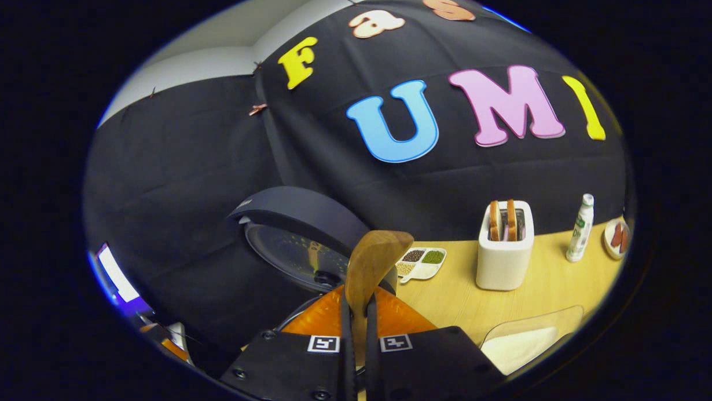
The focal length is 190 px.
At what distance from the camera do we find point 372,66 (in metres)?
0.51

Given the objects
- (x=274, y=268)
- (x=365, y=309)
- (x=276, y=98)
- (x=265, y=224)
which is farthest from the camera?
(x=276, y=98)

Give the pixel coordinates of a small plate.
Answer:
(617,236)

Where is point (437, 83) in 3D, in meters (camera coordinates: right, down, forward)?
(0.267, -0.439, 0.448)

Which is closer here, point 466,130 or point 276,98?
point 466,130

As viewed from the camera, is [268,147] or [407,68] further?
[268,147]

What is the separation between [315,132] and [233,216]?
25.32 inches

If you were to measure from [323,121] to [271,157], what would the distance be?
0.34 metres

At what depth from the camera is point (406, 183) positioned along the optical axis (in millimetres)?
659

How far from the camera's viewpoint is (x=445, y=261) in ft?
1.62

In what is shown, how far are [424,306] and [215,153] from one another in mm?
1125

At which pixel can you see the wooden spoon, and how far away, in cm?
(374, 262), 9.8 cm

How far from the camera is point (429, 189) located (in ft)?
2.05

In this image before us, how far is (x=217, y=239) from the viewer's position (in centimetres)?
76.5

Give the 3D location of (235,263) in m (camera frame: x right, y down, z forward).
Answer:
(-0.687, 0.406, 0.829)

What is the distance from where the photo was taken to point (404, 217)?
71.0 centimetres

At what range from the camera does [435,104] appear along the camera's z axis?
1.600ft

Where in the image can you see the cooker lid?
(301, 234)

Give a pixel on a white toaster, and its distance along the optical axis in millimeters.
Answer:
(505, 254), 257 millimeters

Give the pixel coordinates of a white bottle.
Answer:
(580, 228)

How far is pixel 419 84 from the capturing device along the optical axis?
473mm

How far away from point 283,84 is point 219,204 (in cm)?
75.9
